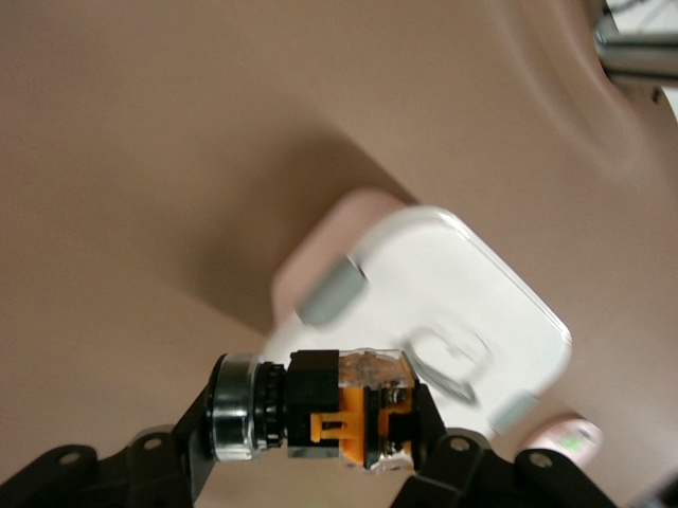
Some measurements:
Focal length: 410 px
Prompt: How far do you reckon the spot at pixel 77,373 is from the black-and-orange rectangular switch at 355,407? (Unit: cm) Just the number.
Response: 49.2

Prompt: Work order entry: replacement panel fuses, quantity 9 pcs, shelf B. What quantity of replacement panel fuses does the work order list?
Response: The work order lists 9 pcs of replacement panel fuses.

Prompt: Any idea how far the spot at pixel 357,292 is from the spot at pixel 482,85? (Unit: cm) Just the number.
Response: 28.8

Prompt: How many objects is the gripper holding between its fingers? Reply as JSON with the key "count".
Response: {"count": 1}

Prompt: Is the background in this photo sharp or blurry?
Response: The background is blurry, while the item held in the gripper is fairly sharp.

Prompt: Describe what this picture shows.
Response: A black gripper holds a small part with black, orange, clear and metallic sections above a tan surface, where a white container with grey-green clips sits beside a small pink item.

